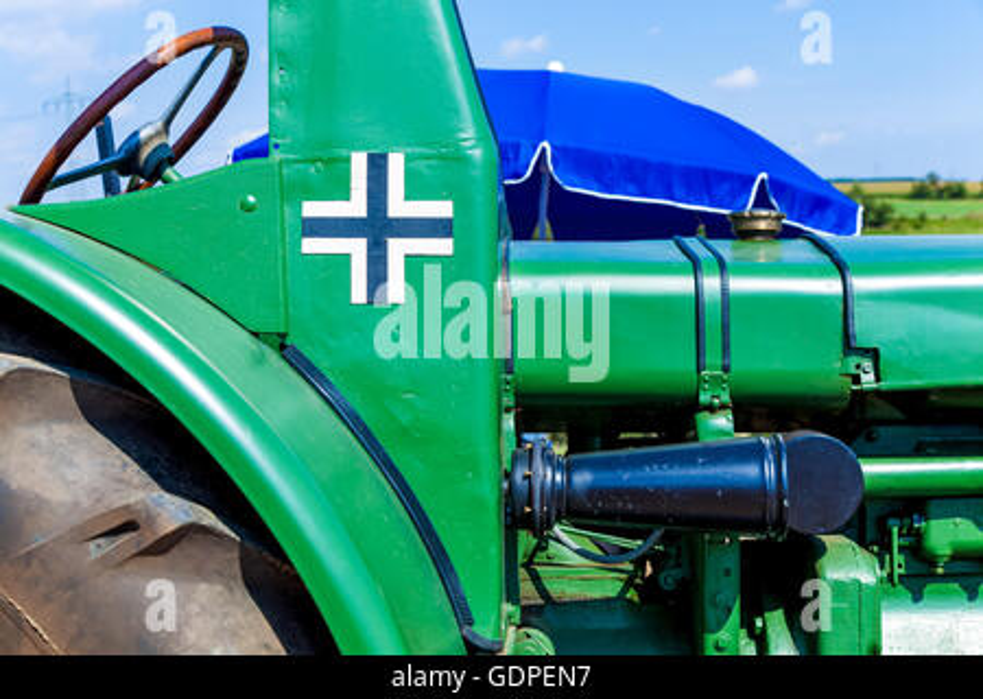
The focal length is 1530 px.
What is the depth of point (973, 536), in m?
2.490
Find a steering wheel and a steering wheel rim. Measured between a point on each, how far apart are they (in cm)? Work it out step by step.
Steering wheel: at (154, 136), depth ≈ 252.6 cm
Steering wheel rim: at (132, 84), depth ≈ 240.7 cm
Gap across the image ≈ 6.6 cm
Depth gap = 252.6 - 240.7 = 11.9 cm
Distance = sqrt(gap across the image^2 + depth gap^2) = sqrt(6.6^2 + 11.9^2) = 13.6 cm
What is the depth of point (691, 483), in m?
2.140
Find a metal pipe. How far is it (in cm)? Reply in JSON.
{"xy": [691, 486], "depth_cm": 213.9}
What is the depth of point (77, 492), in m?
1.861
